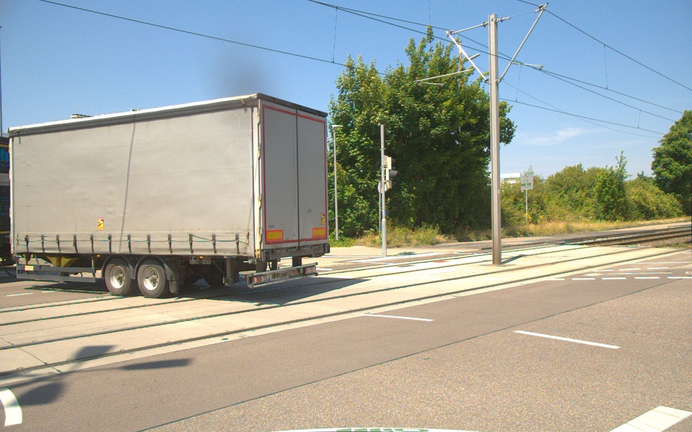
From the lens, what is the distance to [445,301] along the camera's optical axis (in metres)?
10.8

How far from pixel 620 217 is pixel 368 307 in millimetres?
44722

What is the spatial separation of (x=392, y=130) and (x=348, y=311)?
67.3ft

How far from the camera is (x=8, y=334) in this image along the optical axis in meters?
8.76

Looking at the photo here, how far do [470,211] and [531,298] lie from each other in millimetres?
25107

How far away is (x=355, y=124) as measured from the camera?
1138 inches

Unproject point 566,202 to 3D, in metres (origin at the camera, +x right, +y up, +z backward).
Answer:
(17.21, 0.75, -46.69)

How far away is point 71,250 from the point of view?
1297 centimetres

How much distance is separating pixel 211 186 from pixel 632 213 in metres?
48.3

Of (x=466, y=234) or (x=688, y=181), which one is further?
(x=688, y=181)

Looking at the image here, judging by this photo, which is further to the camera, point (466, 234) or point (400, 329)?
point (466, 234)

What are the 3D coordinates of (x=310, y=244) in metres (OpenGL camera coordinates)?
(-0.82, -0.61, -11.47)

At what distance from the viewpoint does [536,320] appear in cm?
853

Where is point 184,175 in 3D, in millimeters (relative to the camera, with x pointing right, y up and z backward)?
(-3272, 690, -11388)

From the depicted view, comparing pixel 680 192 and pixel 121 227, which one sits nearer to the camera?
pixel 121 227

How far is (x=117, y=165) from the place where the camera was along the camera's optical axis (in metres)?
12.3

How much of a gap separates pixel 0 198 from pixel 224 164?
312 inches

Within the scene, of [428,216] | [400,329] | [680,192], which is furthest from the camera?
[680,192]

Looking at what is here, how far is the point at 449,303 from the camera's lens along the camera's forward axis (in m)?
10.4

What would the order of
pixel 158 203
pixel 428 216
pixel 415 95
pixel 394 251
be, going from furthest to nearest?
1. pixel 428 216
2. pixel 415 95
3. pixel 394 251
4. pixel 158 203

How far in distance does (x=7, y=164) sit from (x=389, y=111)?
18969mm

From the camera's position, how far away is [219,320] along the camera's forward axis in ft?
30.7

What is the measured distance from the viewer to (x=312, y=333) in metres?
8.20
